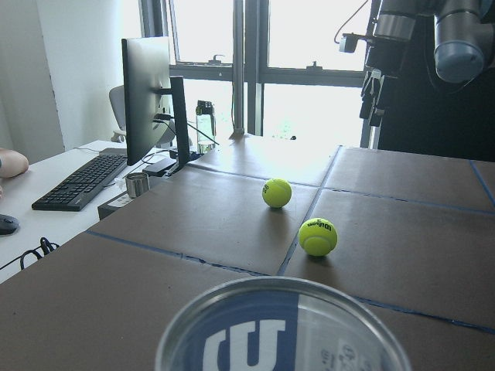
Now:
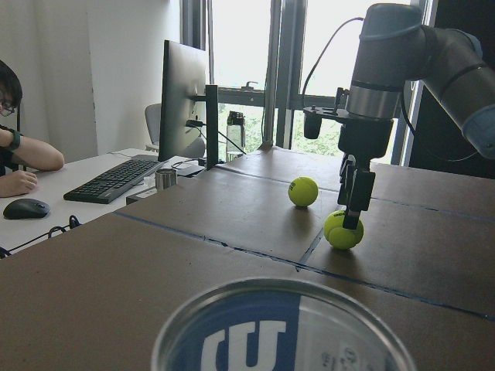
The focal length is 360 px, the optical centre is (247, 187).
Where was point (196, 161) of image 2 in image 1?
[167, 153]
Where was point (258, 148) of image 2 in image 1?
[230, 137]
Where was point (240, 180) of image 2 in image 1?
[213, 179]
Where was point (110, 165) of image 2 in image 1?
[77, 164]
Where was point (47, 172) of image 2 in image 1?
[12, 179]
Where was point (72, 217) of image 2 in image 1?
[43, 239]
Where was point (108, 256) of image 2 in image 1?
[85, 287]
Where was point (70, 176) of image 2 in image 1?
[37, 180]
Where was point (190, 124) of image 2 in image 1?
[157, 119]
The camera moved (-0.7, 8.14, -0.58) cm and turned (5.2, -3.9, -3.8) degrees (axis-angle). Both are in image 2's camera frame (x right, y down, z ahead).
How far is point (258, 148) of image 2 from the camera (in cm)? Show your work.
Match in image 1: (230, 137)
Lens distortion: small
Without the rotation = (230, 137) rotated by (-5.2, 3.9, 3.8) degrees = (257, 170)
Shift in y = 170 − 148 = 22 px
Pixels from centre = 170 − 187 = -17 px
Depth = (focal length × move down − pixels from centre × move ahead) / shift = (360 × 8.14 − (-17) × (-0.58)) / 22 = (2930.4 − 9.86) / 22 = 2920.54 / 22 = 132.8 cm
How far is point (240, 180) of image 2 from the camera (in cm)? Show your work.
Match in image 1: (213, 179)
Lens distortion: small
Without the rotation = (213, 179) rotated by (-5.2, 3.9, 3.8) degrees = (237, 210)
Shift in y = 210 − 180 = 30 px
Pixels from centre = 210 − 187 = 23 px
Depth = (focal length × move down − pixels from centre × move ahead) / shift = (360 × 8.14 − 23 × (-0.58)) / 30 = (2930.4 − (-13.34)) / 30 = 2943.74 / 30 = 98.1 cm
